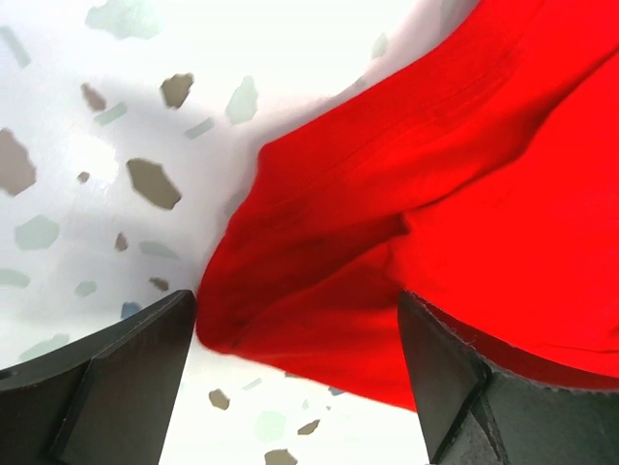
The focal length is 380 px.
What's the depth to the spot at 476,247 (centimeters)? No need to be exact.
Approx. 16 centimeters

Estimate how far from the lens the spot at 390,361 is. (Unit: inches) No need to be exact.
Approx. 7 inches

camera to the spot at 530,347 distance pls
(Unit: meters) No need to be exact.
Approx. 0.20 meters

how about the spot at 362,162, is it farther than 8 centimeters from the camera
Yes

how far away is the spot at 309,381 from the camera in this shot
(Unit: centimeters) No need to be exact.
Approx. 19 centimeters

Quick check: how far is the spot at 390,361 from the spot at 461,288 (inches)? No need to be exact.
Approx. 2 inches

